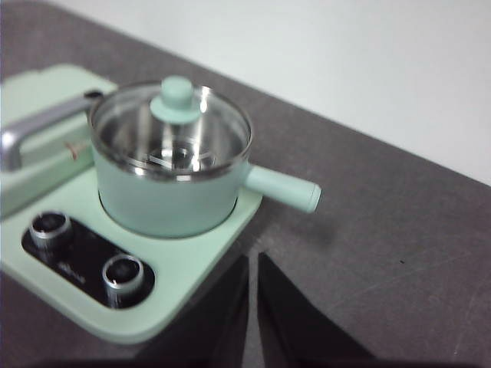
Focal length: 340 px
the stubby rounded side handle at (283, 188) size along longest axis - 7.6cm
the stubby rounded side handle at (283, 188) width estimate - 2.9cm
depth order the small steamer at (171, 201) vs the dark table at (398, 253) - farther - the dark table
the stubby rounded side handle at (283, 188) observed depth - 35.2cm
